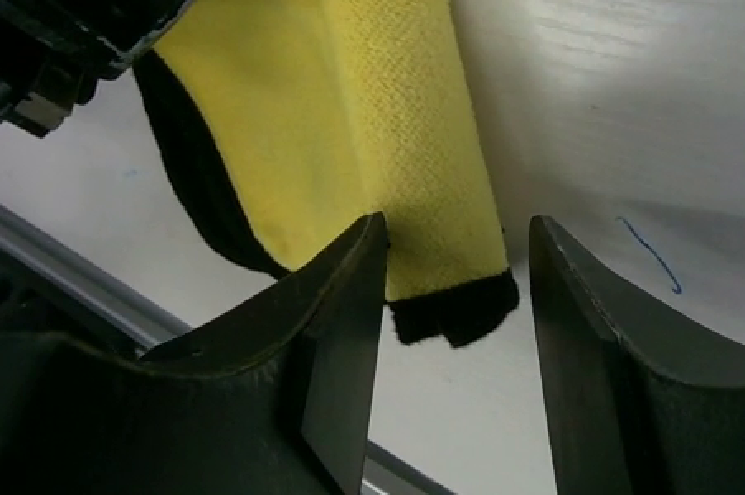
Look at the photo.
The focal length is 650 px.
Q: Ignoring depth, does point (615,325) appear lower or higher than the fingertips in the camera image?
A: lower
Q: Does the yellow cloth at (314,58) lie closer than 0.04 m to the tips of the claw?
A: no
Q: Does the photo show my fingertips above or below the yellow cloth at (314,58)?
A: below
